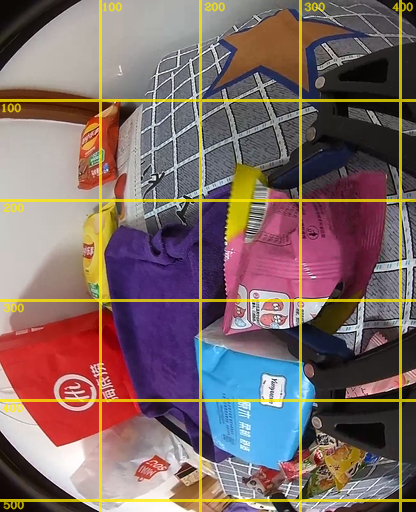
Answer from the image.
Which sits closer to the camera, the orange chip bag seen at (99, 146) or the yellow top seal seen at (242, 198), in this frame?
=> the yellow top seal
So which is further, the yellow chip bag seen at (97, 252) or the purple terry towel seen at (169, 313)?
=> the yellow chip bag
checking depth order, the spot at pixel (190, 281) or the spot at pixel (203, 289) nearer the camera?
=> the spot at pixel (203, 289)
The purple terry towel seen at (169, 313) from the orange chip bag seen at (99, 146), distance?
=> 13.2 inches
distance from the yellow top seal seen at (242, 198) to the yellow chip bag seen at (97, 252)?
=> 11.7 inches
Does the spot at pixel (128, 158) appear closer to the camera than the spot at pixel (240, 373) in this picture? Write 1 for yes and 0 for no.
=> 0
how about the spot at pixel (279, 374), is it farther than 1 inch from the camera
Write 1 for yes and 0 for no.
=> 1
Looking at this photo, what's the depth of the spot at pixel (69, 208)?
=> 13.0 inches
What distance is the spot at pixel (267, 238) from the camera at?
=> 3.4 inches
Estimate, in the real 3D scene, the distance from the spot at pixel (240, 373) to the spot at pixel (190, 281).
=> 4.2 inches
